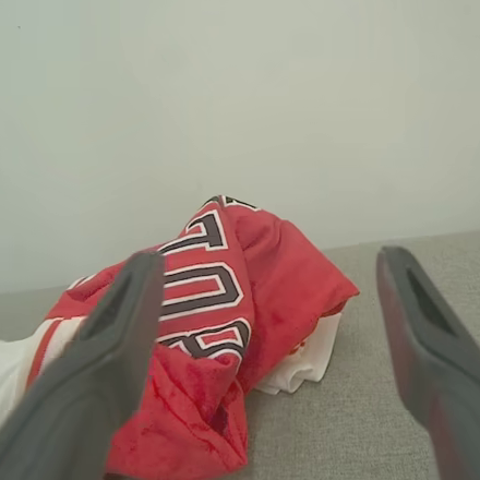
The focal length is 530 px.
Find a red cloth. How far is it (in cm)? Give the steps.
Pixel: (252, 284)
Endpoints: (123, 474), (289, 223)
Span in the image = √((289 − 123)² + (474 − 223)²) = 301 px
True span ≈ 15.7 cm
Distance from the camera = focal length × true span ÷ span in the image = 530 × 15.7 ÷ 301 = 27.6 cm
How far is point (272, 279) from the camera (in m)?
0.296
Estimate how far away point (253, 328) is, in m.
0.281
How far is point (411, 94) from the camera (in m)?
0.584
